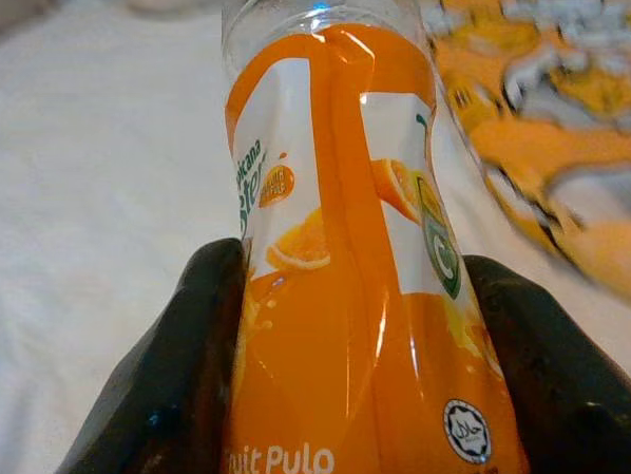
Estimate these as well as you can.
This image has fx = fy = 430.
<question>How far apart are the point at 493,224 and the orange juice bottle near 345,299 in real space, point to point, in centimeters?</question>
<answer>Around 29.3 cm.</answer>
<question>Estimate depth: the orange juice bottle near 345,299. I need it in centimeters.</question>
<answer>Around 6.3 cm.</answer>
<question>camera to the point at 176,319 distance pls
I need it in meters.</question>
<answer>Around 0.068 m.</answer>
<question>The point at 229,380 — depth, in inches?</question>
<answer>Around 2.7 in.</answer>
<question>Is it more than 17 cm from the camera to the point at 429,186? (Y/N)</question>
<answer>N.</answer>
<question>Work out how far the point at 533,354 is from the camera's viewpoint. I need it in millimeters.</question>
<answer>Around 65 mm.</answer>
